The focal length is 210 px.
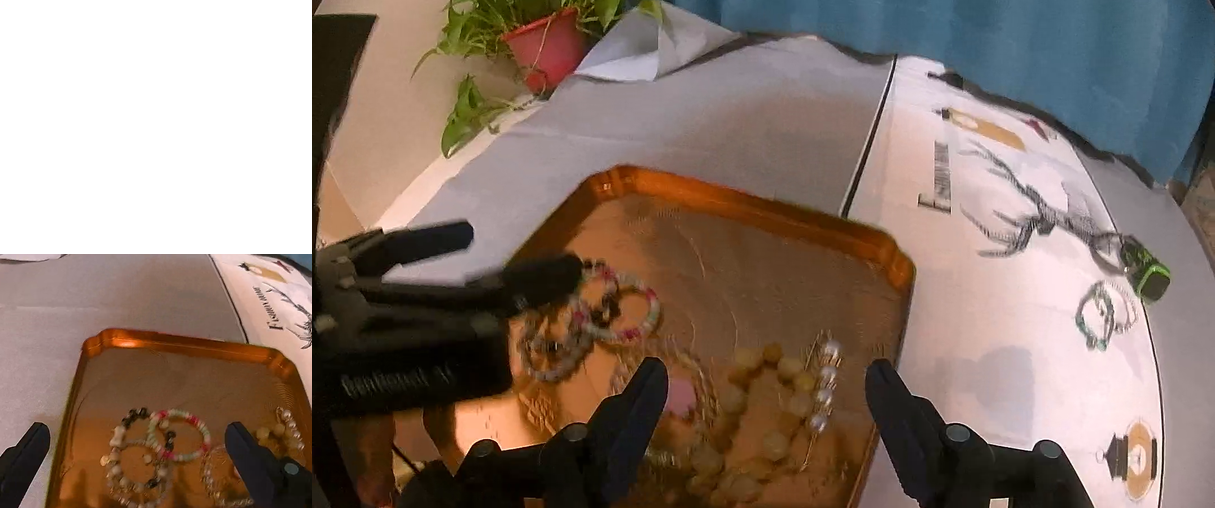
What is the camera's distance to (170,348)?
238 mm

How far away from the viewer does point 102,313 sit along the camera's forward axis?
26.4cm

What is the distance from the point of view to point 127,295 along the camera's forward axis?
0.959ft

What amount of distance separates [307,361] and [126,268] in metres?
0.34

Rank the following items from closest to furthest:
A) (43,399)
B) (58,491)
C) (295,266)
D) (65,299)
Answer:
(58,491) < (43,399) < (65,299) < (295,266)

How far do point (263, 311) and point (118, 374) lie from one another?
26.5cm

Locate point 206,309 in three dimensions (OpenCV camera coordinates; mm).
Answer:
(74, -103, 294)

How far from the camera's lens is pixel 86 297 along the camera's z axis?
0.924ft

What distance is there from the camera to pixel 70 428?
0.17 metres

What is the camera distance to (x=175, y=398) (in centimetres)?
20.6

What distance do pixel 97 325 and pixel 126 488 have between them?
0.19 metres

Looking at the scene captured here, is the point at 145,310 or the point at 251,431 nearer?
the point at 251,431

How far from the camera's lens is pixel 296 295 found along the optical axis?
0.38 metres

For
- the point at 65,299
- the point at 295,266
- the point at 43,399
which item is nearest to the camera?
the point at 43,399

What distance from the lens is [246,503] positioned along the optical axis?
0.15 metres

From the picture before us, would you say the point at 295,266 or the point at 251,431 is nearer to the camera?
the point at 251,431

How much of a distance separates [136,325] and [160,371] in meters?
0.07

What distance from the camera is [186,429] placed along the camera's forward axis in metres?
0.19

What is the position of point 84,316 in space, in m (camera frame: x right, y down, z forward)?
(-0.092, -0.083, 0.258)

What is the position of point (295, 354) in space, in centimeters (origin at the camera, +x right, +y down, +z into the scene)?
(20.6, -3.3, 26.4)

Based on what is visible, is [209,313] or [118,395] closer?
[118,395]

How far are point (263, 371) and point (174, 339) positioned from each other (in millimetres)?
118

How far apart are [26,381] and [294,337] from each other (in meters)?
0.38
